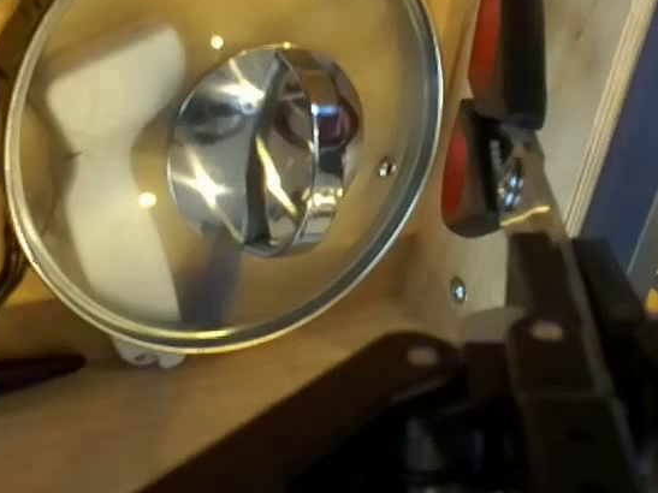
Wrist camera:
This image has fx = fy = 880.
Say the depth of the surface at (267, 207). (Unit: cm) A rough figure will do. Roughly 31 cm
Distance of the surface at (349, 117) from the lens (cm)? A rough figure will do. Roughly 30 cm
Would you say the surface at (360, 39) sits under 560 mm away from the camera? Yes
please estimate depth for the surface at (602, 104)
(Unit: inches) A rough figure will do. Roughly 13 in
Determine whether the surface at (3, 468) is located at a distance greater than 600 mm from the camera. No
